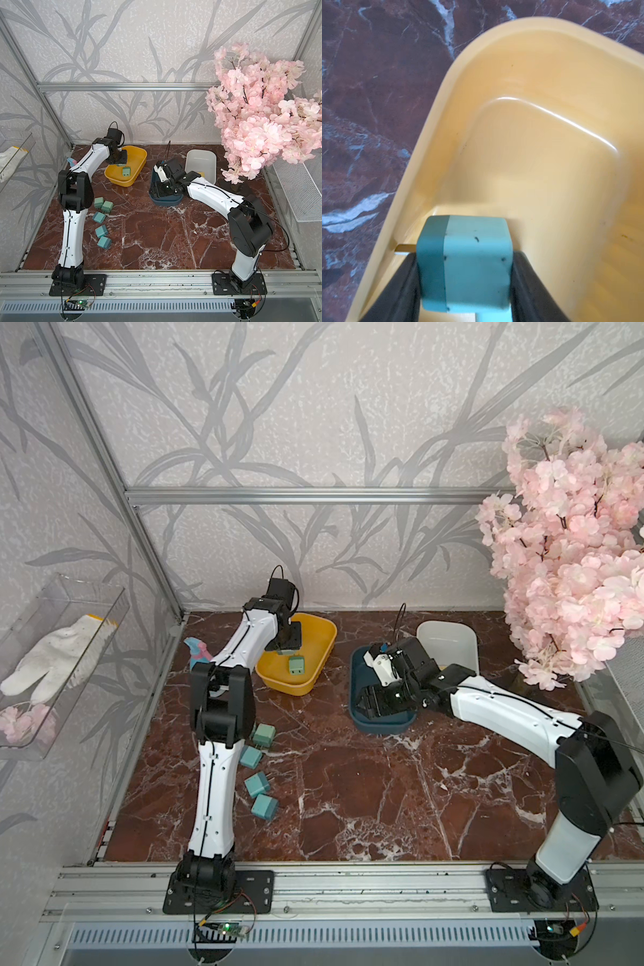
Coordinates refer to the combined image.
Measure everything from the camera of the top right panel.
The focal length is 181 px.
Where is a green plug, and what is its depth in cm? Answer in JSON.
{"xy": [477, 261], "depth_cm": 8.2}
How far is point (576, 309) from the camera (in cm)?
14.4
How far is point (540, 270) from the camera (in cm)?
14.7
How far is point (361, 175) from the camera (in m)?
0.15
